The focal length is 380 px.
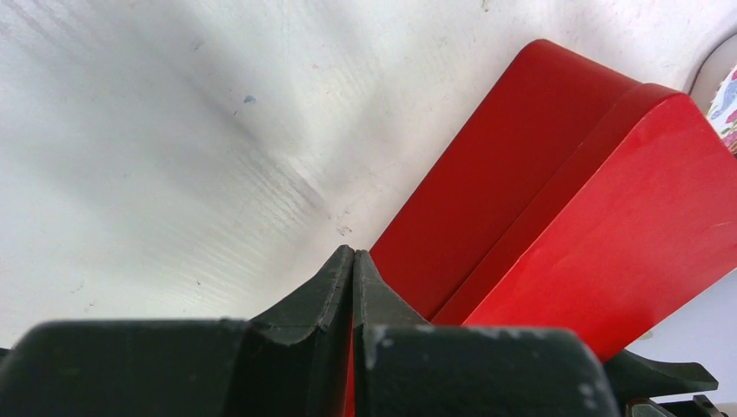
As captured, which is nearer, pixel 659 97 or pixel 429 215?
pixel 659 97

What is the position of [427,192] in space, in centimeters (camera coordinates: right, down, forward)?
(3.0, -1.0, 18.9)

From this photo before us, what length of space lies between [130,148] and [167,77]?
0.092 feet

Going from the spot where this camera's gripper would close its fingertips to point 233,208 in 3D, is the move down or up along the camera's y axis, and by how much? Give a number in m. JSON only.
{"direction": "up", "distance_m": 0.019}

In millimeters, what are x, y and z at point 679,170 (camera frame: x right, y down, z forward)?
(122, -17, 145)

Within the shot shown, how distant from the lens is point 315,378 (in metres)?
0.061

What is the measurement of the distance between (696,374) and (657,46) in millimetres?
277

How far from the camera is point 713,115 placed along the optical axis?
274 millimetres

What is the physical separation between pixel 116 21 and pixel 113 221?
7.1cm

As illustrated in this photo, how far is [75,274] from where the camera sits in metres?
0.146

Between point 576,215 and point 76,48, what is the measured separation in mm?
167

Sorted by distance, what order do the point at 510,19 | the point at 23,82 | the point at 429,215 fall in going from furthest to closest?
the point at 429,215 → the point at 510,19 → the point at 23,82

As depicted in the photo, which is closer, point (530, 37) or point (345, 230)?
point (530, 37)

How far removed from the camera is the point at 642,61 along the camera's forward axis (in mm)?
206

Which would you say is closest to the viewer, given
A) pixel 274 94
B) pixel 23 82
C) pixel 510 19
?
pixel 23 82

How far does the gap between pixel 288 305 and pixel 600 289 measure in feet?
0.553

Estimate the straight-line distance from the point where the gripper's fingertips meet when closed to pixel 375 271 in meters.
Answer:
0.038

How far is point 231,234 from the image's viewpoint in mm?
166

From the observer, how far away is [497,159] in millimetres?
159

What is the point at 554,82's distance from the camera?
148 millimetres

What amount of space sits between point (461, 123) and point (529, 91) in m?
0.034

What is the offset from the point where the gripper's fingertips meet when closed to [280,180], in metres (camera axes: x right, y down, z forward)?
(-0.031, -0.031, 0.009)

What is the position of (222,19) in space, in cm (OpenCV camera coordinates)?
(-4.3, -5.8, 11.2)

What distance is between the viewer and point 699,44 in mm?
218

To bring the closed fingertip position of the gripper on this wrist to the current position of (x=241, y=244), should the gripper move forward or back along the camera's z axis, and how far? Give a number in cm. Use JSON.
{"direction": "forward", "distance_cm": 2.3}

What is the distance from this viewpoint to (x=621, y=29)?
184mm
